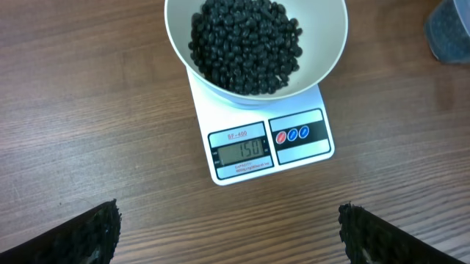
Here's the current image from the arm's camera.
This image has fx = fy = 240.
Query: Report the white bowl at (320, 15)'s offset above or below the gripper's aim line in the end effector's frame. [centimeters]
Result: 7.4 centimeters up
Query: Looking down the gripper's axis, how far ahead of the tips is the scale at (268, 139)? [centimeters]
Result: 17.7 centimeters
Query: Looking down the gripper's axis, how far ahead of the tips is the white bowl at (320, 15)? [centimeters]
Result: 21.2 centimeters
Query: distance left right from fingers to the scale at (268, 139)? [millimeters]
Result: 38 millimeters to the right
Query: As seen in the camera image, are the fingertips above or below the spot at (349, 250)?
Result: above
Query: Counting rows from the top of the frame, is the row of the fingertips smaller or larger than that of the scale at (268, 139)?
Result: larger
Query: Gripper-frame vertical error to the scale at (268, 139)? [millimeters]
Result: 58 millimeters down
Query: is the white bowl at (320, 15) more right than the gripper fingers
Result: yes
